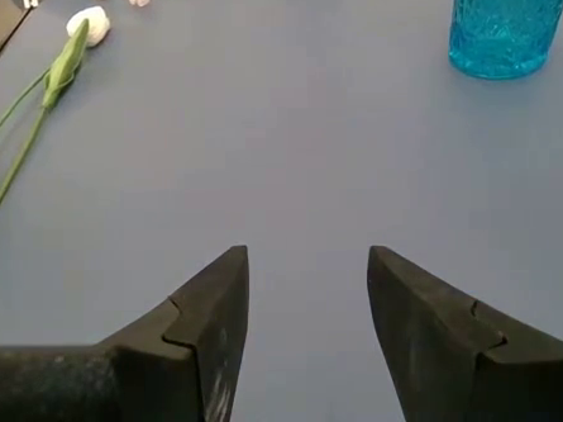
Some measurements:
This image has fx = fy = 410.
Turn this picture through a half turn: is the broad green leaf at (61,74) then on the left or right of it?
Right.
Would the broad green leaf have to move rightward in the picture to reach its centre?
Yes.
